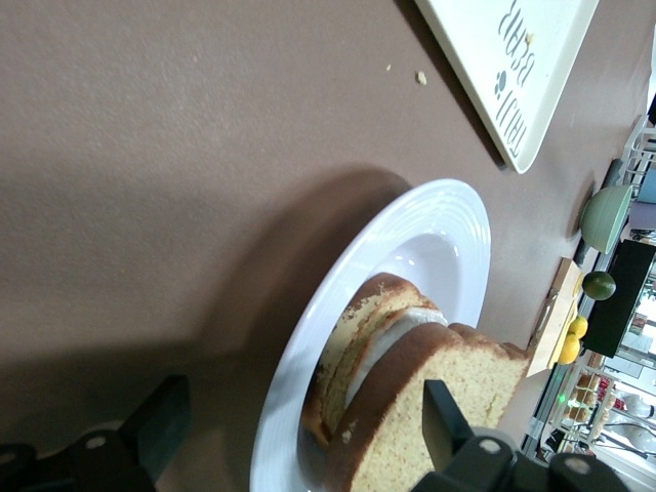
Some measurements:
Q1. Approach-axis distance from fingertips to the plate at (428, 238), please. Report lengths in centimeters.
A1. About 6.6 cm.

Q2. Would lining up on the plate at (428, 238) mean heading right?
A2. yes

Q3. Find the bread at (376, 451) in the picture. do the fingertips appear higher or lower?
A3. In the picture, the fingertips appear higher than the bread at (376, 451).

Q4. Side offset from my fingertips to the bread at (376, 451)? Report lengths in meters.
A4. I'd say 0.030 m to the right.

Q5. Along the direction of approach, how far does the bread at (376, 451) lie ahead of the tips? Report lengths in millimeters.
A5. Roughly 7 mm ahead of the tips.

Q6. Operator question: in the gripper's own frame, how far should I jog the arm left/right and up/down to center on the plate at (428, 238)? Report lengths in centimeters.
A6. The gripper should go 6.5 cm to the right and 6.4 cm up.

